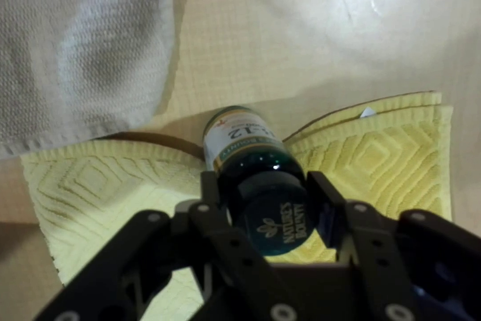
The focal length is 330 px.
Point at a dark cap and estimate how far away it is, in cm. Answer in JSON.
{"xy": [271, 217], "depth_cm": 15.0}
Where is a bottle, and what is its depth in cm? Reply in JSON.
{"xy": [261, 179], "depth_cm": 15.3}
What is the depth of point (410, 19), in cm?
22.0
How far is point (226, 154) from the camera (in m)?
0.177
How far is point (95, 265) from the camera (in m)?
0.093
